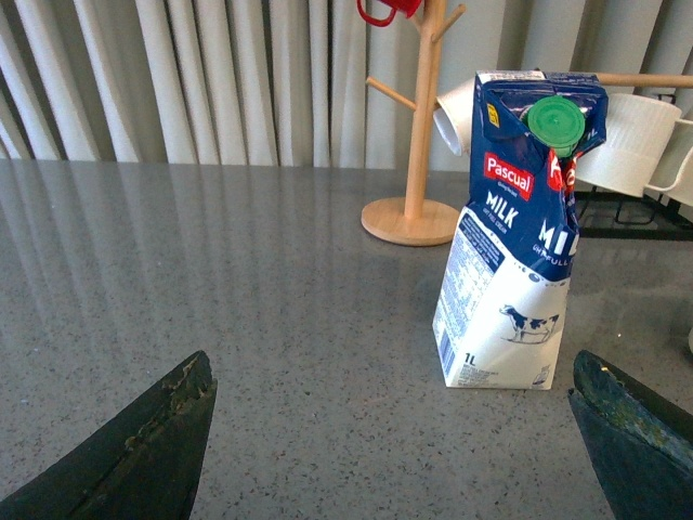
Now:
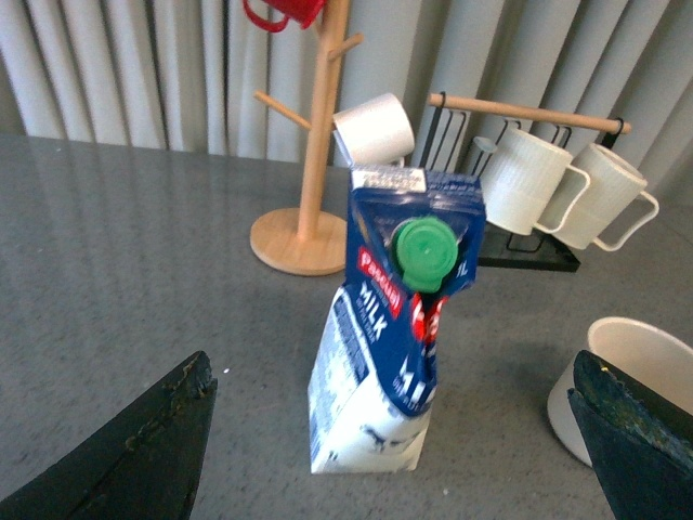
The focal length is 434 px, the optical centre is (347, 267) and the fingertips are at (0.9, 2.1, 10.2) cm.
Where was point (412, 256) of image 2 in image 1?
[542, 127]
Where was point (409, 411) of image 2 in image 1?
[553, 267]
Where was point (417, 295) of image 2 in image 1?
[552, 152]
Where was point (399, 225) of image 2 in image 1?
[527, 107]
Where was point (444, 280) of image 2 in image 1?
[575, 145]
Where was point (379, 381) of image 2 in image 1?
[516, 260]
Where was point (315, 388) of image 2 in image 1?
[443, 311]
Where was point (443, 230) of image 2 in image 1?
[569, 105]
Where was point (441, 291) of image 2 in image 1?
[574, 153]
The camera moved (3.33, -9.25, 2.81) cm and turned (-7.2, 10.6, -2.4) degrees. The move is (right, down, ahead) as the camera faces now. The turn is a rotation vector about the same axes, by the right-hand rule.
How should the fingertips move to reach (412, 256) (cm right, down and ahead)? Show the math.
In image 1: (542, 127)
Lens distortion: small
Corrected for the turn = (542, 127) rotated by (7.2, -10.6, 2.4) degrees = (465, 82)
Parallax in y = 82 - 256 = -174 px
Pixels from centre = 82 - 267 = -185 px
Depth = (focal length * move down - pixels from centre * move ahead) / parallax = (434 * (-9.25) - (-185) * 2.81) / (-174) = (-4014.5 - (-519.85)) / (-174) = -3494.65 / (-174) = 20.1 cm
Right of the camera = (x - centre x) * depth / focal length = (412 - 347) * 20.1 / 434 = 3.0 cm
Down from the camera = (y - centre y) * depth / focal length = (256 - 267) * 20.1 / 434 = -0.5 cm
From the fingertips = (right, down, depth) - fingertips = (3.0, -0.5, 20.1) - (0.9, 2.1, 10.2) = (2.1, -2.6, 9.9) cm
Would the fingertips close on that exact spot? no
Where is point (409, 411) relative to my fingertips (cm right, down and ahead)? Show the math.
In image 1: (553, 267)
Lens distortion: small
Corrected for the turn = (553, 267) rotated by (7.2, -10.6, 2.4) degrees = (463, 220)
Parallax in y = 220 - 411 = -191 px
Pixels from centre = 220 - 267 = -47 px
Depth = (focal length * move down - pixels from centre * move ahead) / parallax = (434 * (-9.25) - (-47) * 2.81) / (-191) = (-4014.5 - (-132.07)) / (-191) = -3882.43 / (-191) = 20.3 cm
Right of the camera = (x - centre x) * depth / focal length = (409 - 347) * 20.3 / 434 = 2.9 cm
Down from the camera = (y - centre y) * depth / focal length = (411 - 267) * 20.3 / 434 = 6.7 cm
From the fingertips = (right, down, depth) - fingertips = (2.9, 6.7, 20.3) - (0.9, 2.1, 10.2) = (2.0, 4.6, 10.1) cm
Would the fingertips close on that exact spot? no
